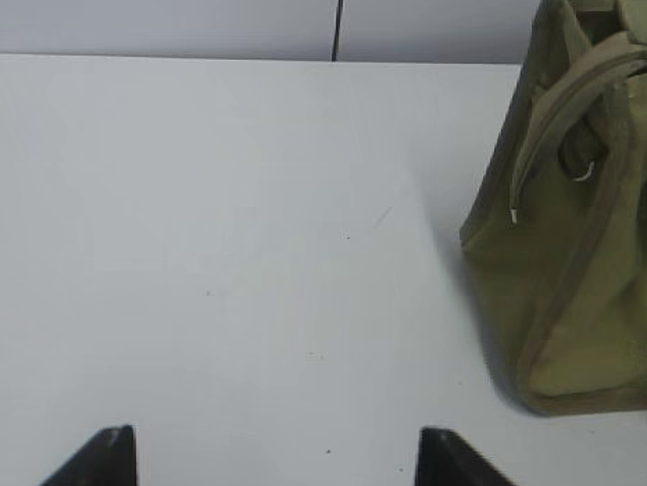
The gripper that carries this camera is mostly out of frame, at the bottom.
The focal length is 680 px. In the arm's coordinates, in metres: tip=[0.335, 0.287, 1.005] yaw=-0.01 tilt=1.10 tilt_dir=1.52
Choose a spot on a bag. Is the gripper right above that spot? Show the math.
Bag: at (594, 222)
Where the gripper would land: below the picture
Error right in the picture ≈ 0.171 m
Error up in the picture ≈ 0.207 m
Picture right, in the arm's axes = (cos(yaw), sin(yaw)) = (cos(-0.01), sin(-0.01)) = (1.000, -0.010)
Picture up, in the arm's axes = (-sin(yaw), cos(yaw)) = (0.010, 1.000)
Move = error right * picture right + error up * picture up = 0.171 * (1.000, -0.010) + 0.207 * (0.010, 1.000) = (0.173, 0.205) m
Goal = tip + move = (0.335, 0.287) + (0.173, 0.205) = (0.508, 0.492) m
Distance to move = sqrt(0.173^2 + 0.205^2) = 0.268 m
Lined up (within 0.02 m)? 0.268 >= 0.02, so no
